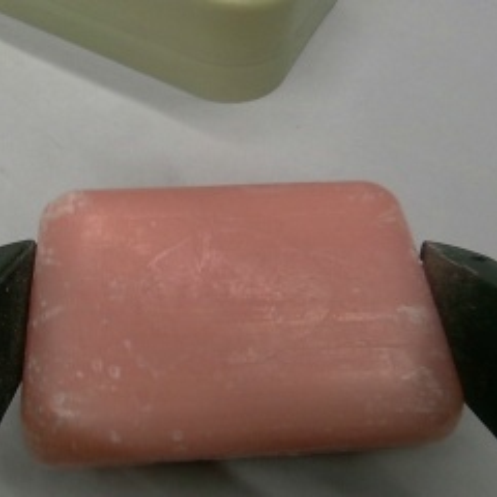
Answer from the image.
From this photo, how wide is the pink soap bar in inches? 1.9 inches
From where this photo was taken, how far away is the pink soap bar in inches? 2.9 inches
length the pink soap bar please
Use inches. 2.7 inches
